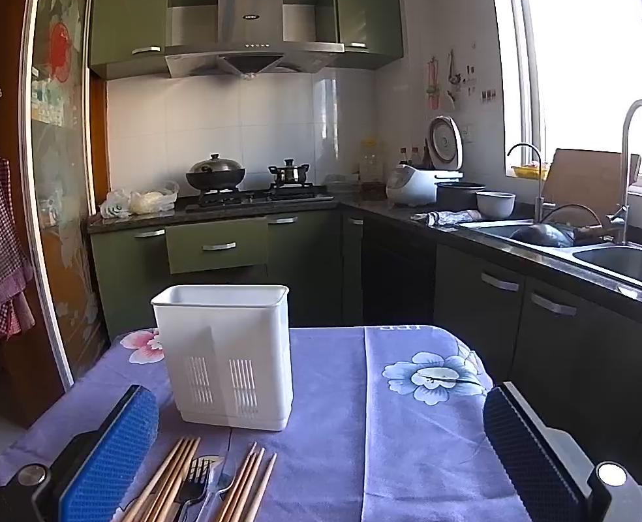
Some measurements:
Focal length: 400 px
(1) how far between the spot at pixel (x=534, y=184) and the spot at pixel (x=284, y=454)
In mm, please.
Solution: Estimated: 1505 mm.
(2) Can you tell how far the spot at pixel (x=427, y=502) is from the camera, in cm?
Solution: About 30.9 cm from the camera.
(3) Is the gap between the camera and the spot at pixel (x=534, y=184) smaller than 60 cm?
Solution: No
